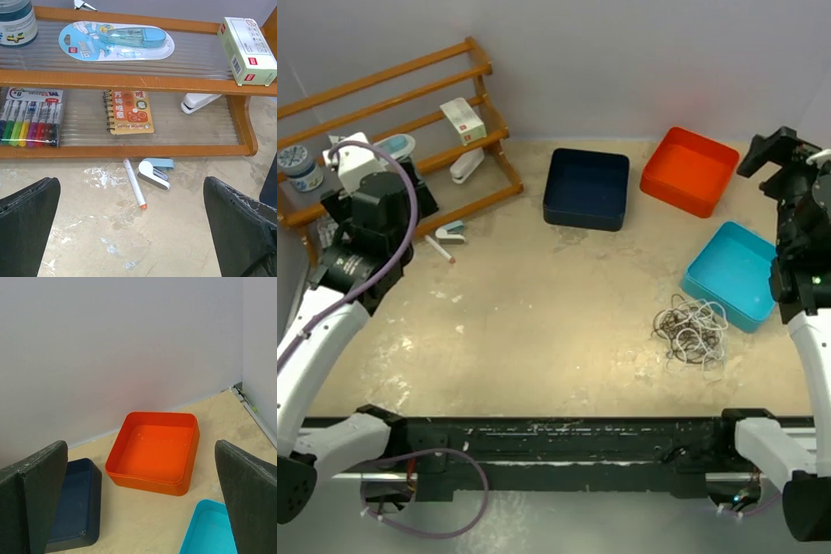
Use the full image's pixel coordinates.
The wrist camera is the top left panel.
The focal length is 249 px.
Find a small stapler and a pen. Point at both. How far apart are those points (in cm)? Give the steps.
Small stapler: at (154, 172), depth ≈ 43.5 cm
Pen: at (136, 182), depth ≈ 43.4 cm
Offset in the image plane ≈ 3.8 cm
Depth offset = 43.5 − 43.4 = 0.1 cm
Total distance = √(offset in the image plane² + depth offset²) = √(3.8² + 0.1²) = 3.8 cm
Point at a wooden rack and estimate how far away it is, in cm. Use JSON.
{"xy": [114, 81], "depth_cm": 32.9}
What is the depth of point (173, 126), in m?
0.50
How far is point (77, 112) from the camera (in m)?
0.47
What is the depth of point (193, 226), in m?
0.43
